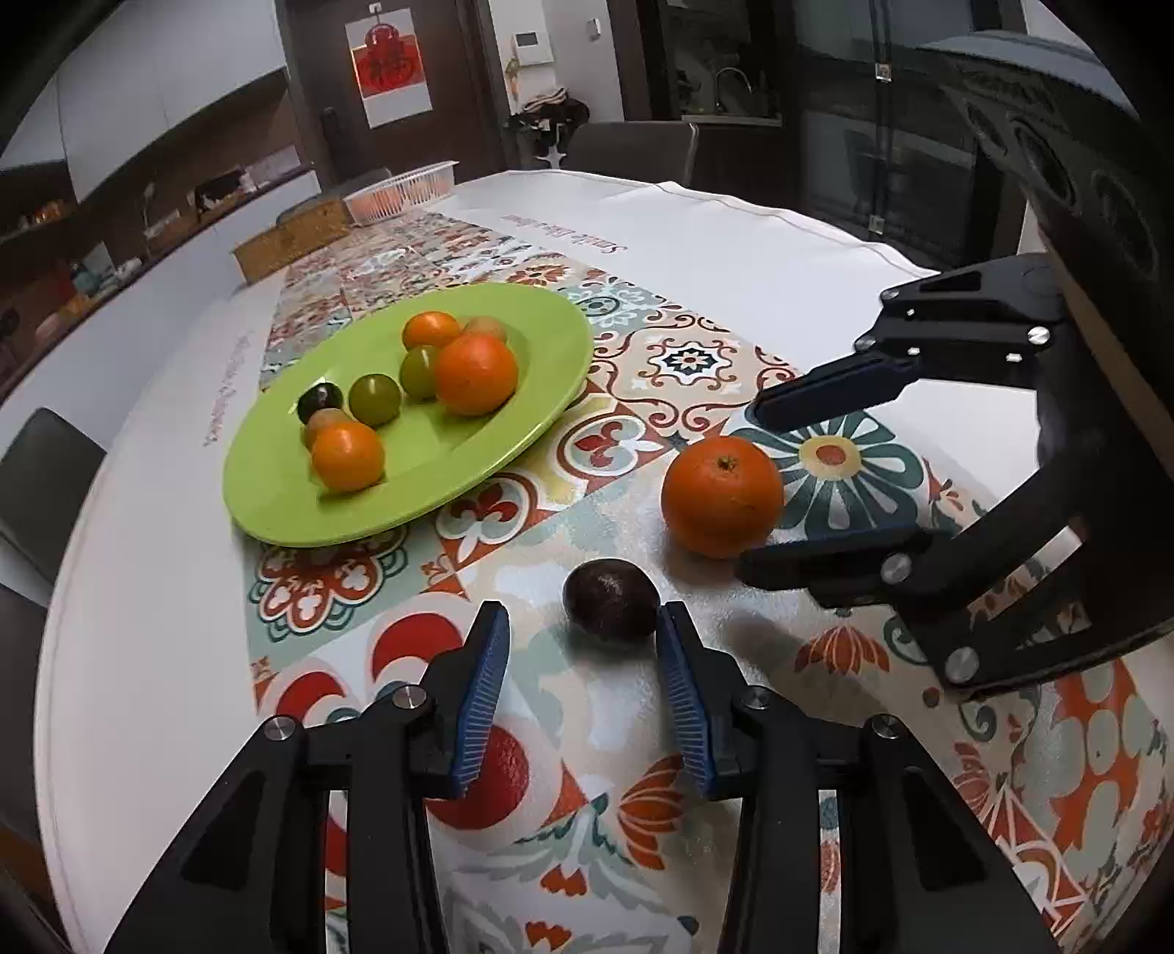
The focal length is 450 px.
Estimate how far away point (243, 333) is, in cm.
43.3
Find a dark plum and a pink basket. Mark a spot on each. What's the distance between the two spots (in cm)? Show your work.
Dark plum: pixel (611, 599), depth ≈ 11.9 cm
Pink basket: pixel (400, 193), depth ≈ 70.0 cm
Gap across the image ≈ 73.7 cm
Depth gap = 70.0 − 11.9 = 58.1 cm
Distance = √(gap across the image² + depth gap²) = √(73.7² + 58.1²) = 93.8 cm
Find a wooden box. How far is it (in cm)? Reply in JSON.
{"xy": [290, 243], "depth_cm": 67.3}
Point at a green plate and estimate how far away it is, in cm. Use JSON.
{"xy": [514, 434], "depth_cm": 17.3}
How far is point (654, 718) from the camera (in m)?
0.115
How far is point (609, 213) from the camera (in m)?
0.459
